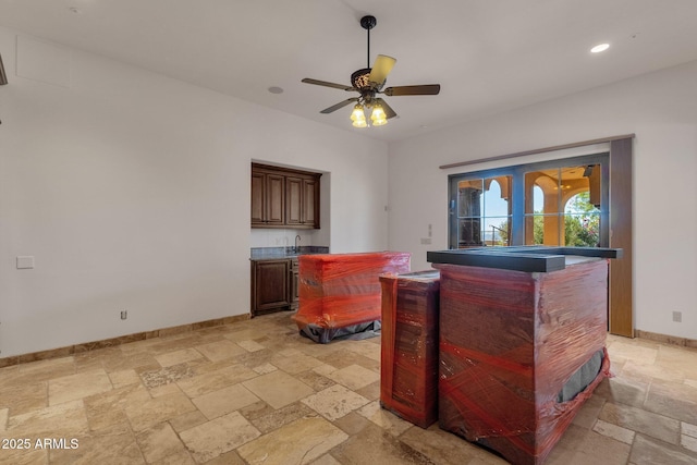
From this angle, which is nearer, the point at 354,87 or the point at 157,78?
the point at 354,87

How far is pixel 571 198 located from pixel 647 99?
1368 millimetres

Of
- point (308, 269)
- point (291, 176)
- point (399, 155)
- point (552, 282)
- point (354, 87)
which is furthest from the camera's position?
point (399, 155)

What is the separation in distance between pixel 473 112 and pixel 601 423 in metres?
4.36

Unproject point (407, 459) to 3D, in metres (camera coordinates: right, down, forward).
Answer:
(0.33, 1.27, 1.77)

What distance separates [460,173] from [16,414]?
5.93m

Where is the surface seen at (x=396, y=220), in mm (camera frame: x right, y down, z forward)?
(1009, -249, 6590)

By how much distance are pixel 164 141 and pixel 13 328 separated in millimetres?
2440

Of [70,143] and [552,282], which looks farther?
[70,143]

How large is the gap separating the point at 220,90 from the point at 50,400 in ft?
12.5

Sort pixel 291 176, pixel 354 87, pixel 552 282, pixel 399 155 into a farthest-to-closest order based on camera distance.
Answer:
pixel 399 155 → pixel 291 176 → pixel 354 87 → pixel 552 282

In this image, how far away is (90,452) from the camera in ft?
6.04

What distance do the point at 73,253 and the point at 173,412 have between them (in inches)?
89.2

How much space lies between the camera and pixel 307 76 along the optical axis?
394 centimetres

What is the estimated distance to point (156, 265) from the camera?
3.88m

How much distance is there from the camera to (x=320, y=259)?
3.60m

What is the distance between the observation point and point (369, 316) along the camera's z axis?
3941mm

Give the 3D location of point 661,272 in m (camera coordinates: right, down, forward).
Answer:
(3.67, 0.47, 3.71)

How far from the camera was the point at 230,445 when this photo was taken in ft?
6.22

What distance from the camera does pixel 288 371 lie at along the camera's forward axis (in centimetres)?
290

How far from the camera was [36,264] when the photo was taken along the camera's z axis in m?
3.17

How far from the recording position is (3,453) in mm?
1829

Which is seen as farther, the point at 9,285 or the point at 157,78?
the point at 157,78
